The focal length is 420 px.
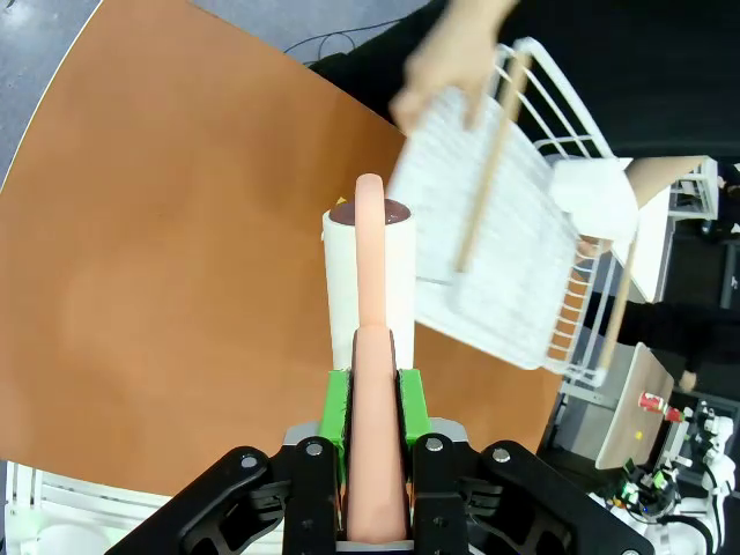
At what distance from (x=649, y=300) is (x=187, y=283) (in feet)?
5.038

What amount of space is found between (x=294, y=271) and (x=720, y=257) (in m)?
5.247

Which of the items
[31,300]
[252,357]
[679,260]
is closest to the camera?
[31,300]

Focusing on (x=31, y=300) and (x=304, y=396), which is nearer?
(x=31, y=300)

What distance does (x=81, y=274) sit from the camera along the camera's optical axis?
377 millimetres

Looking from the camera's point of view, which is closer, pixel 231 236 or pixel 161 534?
pixel 161 534

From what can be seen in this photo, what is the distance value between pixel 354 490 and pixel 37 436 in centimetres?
46.5

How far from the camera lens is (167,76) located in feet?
1.314

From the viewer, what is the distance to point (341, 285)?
17.4cm

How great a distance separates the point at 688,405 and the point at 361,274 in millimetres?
4525

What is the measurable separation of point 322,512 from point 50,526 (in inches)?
24.19

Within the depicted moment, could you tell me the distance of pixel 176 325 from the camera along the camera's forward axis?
45.0 centimetres

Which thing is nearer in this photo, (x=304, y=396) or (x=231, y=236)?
(x=231, y=236)

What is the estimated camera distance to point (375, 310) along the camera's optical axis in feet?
0.512

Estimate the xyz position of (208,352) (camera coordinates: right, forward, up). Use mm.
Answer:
(-193, 476, -82)

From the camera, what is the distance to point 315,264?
1.803 ft

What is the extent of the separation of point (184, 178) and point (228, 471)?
1.368 feet

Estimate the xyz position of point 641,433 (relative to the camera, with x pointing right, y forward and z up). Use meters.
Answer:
(1.533, 1.908, -0.838)

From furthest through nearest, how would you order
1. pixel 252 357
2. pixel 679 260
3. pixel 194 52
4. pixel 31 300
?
pixel 679 260
pixel 252 357
pixel 194 52
pixel 31 300

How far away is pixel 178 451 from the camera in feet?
1.517

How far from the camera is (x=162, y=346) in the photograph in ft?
1.450

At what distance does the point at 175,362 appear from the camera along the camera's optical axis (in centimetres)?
45.2

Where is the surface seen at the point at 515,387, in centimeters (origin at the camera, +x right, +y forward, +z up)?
(32.5, 87.6, -23.1)
